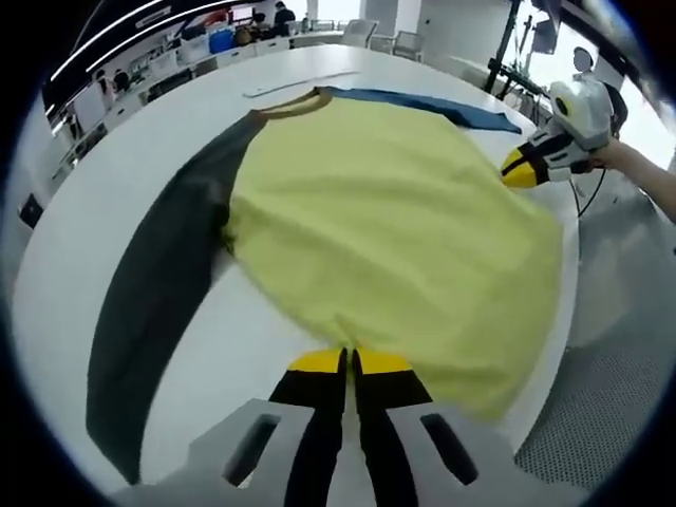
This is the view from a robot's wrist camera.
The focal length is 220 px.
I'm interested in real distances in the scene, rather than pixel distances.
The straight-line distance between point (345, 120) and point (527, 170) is 23.4 cm.
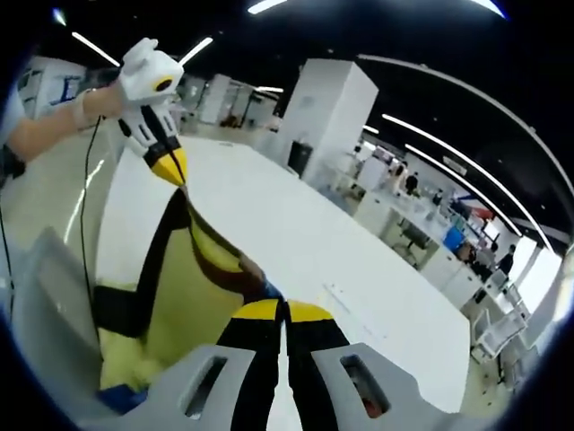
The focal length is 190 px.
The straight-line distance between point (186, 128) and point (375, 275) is 662.7 cm.
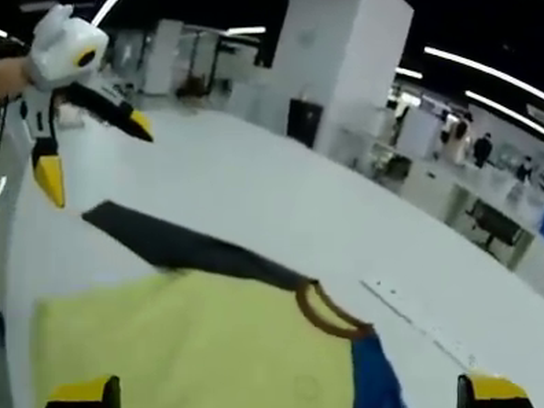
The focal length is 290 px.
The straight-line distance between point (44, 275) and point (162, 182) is 41.5 cm.
